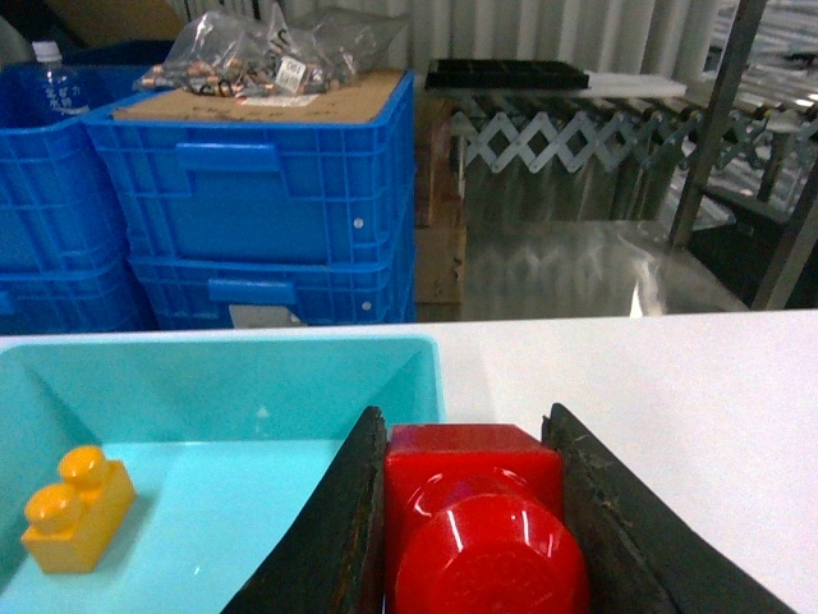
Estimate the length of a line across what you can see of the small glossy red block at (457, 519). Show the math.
Physical size ≈ 2.6 cm
Edge pixels: (386, 519), (560, 519)
Size in the image = 560 − 386 = 174 px
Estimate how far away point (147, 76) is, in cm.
70.0
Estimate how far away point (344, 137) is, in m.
0.52
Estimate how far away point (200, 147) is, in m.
0.52
